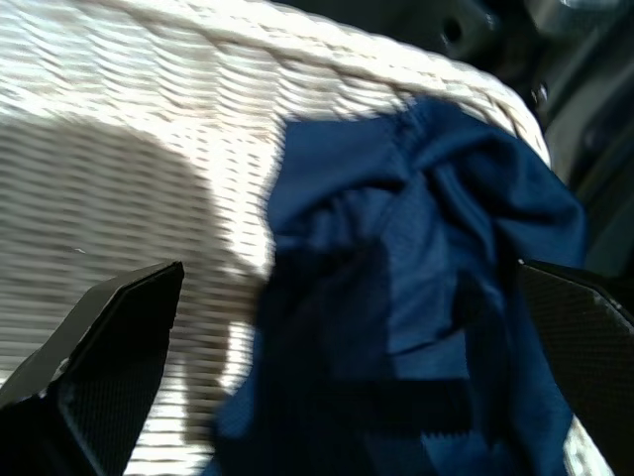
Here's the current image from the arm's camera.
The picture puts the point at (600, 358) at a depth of 7.7 cm.
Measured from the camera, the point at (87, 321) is 6.8 cm away.
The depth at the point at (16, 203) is 11.5 cm.
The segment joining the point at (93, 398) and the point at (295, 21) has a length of 9.7 cm.
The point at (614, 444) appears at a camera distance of 7.5 cm.
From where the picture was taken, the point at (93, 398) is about 6.2 cm away.
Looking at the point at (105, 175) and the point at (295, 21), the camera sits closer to the point at (295, 21).
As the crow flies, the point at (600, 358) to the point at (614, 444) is 1.6 cm.
